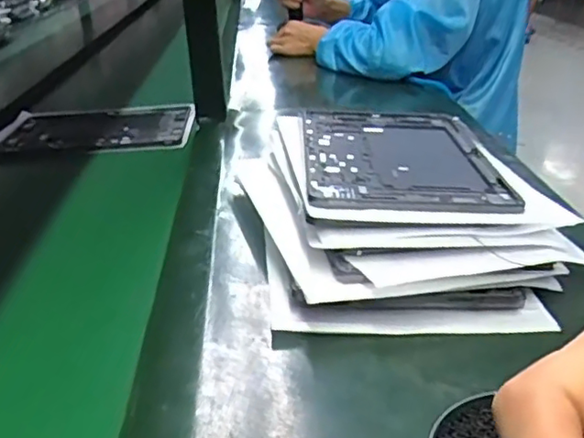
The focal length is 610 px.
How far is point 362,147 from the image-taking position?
0.59 meters

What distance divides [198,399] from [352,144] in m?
0.32

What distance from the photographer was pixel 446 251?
0.46m

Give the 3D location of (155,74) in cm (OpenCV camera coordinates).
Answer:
(-24.6, -26.0, 108.2)

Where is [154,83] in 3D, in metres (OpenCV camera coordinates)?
(-0.249, -0.245, 1.091)

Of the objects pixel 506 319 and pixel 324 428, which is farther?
pixel 506 319

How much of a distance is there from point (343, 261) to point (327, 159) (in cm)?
13.9

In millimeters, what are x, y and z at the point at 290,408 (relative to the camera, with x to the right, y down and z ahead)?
(-1, 112, 359)

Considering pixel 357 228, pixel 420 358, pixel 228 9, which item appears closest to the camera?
pixel 420 358

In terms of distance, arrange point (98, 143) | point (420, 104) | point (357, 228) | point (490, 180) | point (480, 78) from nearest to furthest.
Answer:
point (357, 228)
point (490, 180)
point (98, 143)
point (420, 104)
point (480, 78)

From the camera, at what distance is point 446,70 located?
3.603 feet

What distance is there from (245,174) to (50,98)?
5.023ft

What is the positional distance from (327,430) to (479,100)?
102.1cm

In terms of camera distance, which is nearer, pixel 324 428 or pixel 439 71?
pixel 324 428

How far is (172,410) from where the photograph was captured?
0.35m

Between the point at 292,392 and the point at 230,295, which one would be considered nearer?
the point at 292,392

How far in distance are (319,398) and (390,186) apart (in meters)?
0.20

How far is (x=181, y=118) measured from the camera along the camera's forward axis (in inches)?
33.54

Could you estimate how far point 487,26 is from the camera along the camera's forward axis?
106.8cm

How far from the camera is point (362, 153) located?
0.57 metres

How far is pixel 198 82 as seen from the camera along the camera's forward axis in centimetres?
78.7

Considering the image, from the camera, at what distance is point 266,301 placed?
45.1 centimetres

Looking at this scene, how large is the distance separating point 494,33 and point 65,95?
4.688 ft
